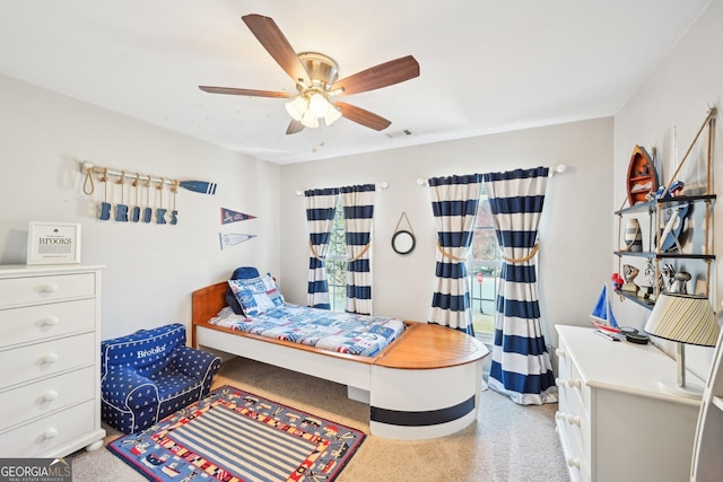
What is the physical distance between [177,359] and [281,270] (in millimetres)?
1700

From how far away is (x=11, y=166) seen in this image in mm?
1902

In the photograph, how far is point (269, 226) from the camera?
12.9 feet

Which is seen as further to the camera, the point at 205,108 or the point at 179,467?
the point at 205,108

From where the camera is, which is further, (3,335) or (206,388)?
(206,388)

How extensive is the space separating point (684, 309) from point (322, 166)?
3416 millimetres

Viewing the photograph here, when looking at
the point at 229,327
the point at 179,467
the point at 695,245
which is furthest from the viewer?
the point at 229,327

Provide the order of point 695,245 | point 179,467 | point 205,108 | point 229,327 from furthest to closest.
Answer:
point 229,327, point 205,108, point 179,467, point 695,245

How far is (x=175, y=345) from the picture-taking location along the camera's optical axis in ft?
8.81

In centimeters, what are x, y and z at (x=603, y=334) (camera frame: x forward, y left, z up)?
(185, -156, -60)

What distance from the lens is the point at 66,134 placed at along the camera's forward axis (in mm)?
2139

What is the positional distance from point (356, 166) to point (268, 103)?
1.46 metres

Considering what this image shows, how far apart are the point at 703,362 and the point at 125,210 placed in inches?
150

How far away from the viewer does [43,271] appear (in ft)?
5.54

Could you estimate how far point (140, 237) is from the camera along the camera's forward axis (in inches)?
101

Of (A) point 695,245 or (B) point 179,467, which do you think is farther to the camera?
(B) point 179,467

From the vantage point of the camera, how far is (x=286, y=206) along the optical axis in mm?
4043

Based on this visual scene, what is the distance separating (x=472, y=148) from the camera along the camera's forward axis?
115 inches

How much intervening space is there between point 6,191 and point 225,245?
5.51ft

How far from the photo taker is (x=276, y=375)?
9.87ft

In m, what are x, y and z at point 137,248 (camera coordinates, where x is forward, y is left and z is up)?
(2.54, 1.98, -0.07)

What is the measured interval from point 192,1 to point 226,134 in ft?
5.70

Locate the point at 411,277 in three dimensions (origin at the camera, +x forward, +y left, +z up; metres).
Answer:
(3.22, -0.56, -0.41)
